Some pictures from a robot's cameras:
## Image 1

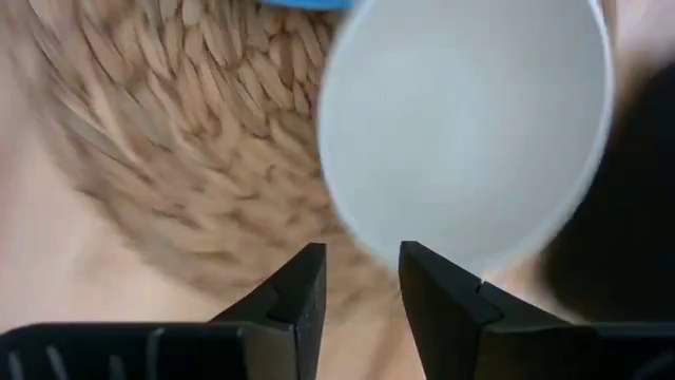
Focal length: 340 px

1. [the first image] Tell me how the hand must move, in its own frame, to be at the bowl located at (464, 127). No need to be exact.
0.07 m right, 0.02 m up, 0.11 m forward
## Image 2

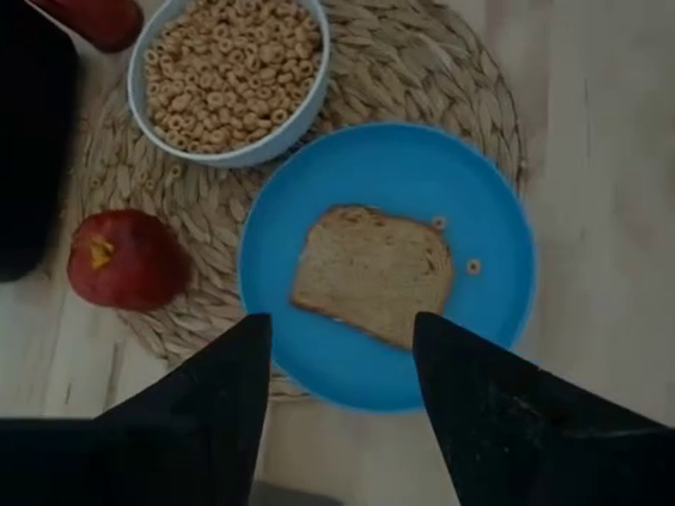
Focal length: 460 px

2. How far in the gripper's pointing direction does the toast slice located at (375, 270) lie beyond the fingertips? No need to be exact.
0.21 m
